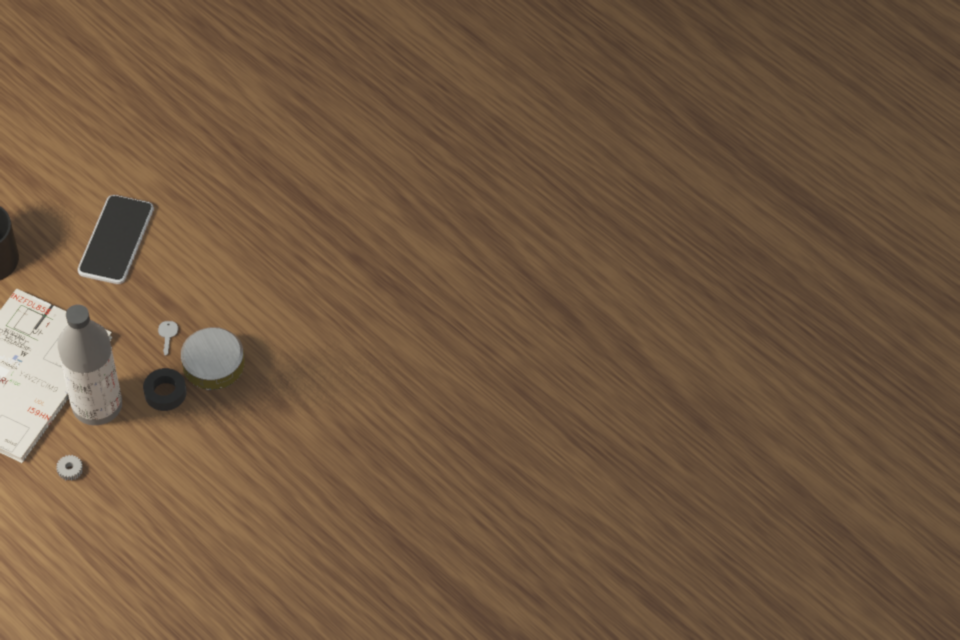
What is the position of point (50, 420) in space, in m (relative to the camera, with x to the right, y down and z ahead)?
(-0.581, 0.136, 3.755)

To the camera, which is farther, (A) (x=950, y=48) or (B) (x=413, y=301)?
(A) (x=950, y=48)

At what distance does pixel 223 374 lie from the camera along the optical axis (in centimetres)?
375.8

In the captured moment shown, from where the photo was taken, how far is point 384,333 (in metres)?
3.83

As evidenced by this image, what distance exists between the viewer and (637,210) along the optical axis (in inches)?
155.50

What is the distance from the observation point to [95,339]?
3.62 metres

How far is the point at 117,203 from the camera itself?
12.954ft

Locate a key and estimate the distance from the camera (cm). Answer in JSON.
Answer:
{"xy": [167, 333], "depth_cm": 383.1}

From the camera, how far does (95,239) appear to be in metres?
3.91

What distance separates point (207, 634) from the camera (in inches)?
140.83

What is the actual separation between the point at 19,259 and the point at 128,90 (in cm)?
33.0

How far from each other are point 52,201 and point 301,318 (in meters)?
0.41

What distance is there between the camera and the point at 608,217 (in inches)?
155.24

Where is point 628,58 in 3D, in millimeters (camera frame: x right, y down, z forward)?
(220, -387, 4104)

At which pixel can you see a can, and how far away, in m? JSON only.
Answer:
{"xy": [212, 358], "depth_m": 3.770}

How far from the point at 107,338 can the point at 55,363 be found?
0.587ft

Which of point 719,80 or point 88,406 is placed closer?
point 88,406

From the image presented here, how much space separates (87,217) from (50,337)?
216 millimetres

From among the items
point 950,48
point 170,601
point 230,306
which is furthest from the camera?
point 950,48
